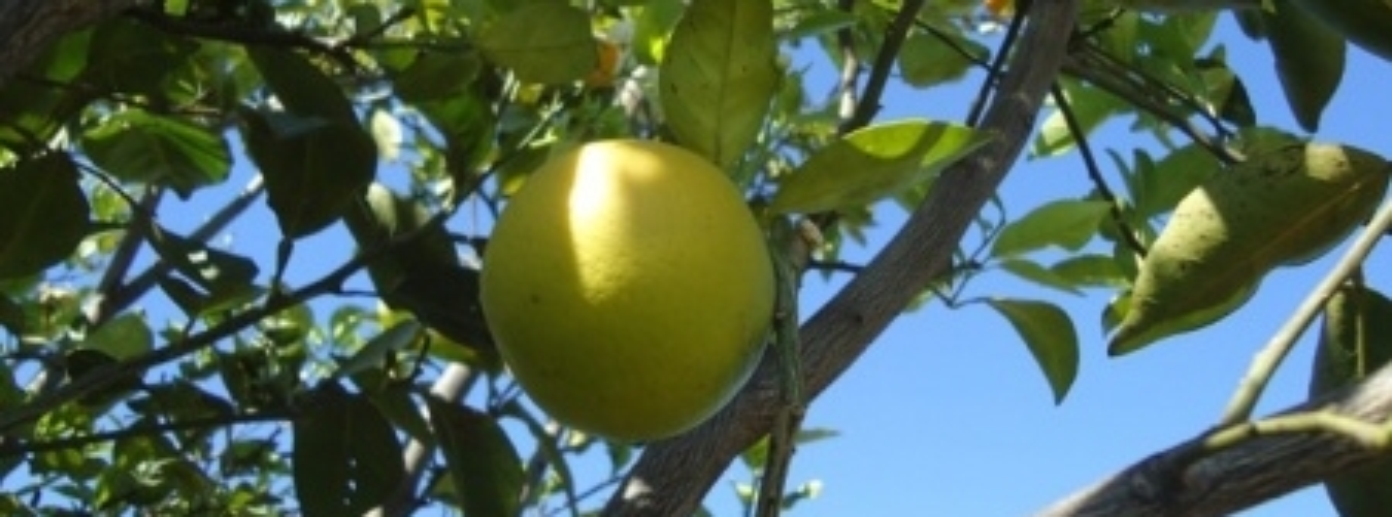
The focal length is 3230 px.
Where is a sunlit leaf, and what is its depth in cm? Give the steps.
Pixel: (1248, 233)
Edge pixels: (1108, 345), (1371, 153)
Size in the image = √((1371 - 1108)² + (345 - 153)²) = 326 px
True size ≈ 11.1 cm
Distance from the camera = focal length × true size / size in the image = 3230 × 11.1 / 326 = 110.0 cm
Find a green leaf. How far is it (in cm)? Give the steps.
Pixel: (873, 165)
Edge pixels: (771, 202), (988, 134)
Size in the image = √((988 - 771)² + (202 - 134)²) = 227 px
True size ≈ 7.8 cm
Distance from the camera = focal length × true size / size in the image = 3230 × 7.8 / 227 = 111.0 cm
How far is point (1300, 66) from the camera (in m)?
1.322
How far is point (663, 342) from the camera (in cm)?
104.4
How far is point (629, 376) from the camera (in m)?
1.046
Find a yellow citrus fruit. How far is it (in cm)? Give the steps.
Pixel: (629, 289)
Edge pixels: (592, 143), (663, 434)
Size in the image = √((663 - 592)² + (434 - 143)²) = 300 px
True size ≈ 9.8 cm
Distance from the camera = focal length × true size / size in the image = 3230 × 9.8 / 300 = 105.5 cm
